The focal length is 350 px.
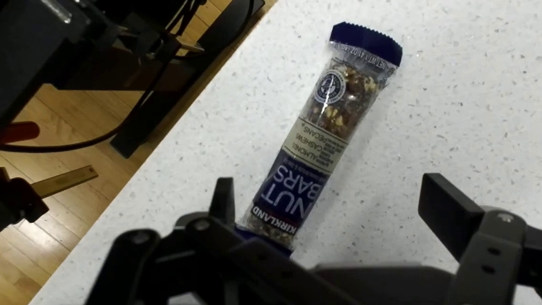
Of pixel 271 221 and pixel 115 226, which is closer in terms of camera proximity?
pixel 271 221

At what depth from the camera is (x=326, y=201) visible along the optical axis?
0.235 m

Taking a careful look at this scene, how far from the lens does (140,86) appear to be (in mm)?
683

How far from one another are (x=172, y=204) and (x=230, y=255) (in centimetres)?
15.4

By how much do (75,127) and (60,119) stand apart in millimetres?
53

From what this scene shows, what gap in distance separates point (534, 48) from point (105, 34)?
0.849 ft

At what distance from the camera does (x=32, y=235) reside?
3.800 ft

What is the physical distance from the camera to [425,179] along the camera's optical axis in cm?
15.8

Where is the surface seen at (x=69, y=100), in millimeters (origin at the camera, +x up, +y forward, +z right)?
(165, 1083, -637)

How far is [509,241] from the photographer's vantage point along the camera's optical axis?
0.104m

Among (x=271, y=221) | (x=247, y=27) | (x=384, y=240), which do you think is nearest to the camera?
(x=271, y=221)

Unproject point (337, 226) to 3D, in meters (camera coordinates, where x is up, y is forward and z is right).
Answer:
(-0.050, 0.237, 0.045)

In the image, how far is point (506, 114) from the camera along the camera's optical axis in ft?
0.743

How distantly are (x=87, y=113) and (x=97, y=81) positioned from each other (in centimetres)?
67.2

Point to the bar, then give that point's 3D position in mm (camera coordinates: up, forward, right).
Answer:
(316, 153), at (-1, 211, 27)

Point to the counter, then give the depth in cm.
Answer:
[477, 101], 22.5 cm

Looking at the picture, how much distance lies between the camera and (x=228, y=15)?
1.024 metres

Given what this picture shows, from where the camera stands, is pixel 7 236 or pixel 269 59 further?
pixel 7 236

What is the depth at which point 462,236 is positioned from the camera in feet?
0.428
